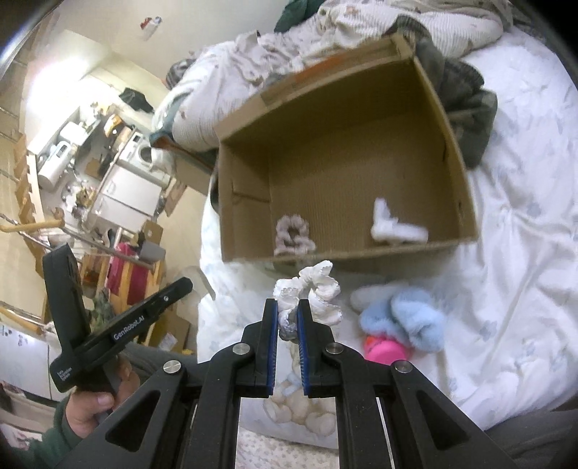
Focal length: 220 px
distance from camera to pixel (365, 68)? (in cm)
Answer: Pixel (365, 68) sits about 15.5 cm away.
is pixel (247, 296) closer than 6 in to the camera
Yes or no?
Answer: no
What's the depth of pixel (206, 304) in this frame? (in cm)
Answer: It's 40.4 cm away.
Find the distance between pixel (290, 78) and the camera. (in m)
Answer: Around 0.328 m.
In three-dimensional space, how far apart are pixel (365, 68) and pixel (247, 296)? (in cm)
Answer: Straight line: 35.1 cm.
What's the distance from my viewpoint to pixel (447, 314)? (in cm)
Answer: 17.9 cm or so.
